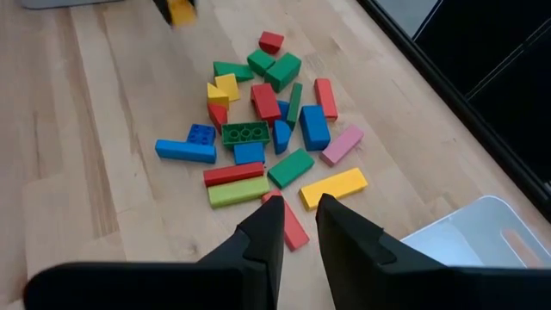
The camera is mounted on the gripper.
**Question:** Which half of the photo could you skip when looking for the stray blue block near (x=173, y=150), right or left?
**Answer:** right

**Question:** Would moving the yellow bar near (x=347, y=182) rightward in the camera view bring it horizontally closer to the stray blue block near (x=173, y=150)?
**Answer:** no

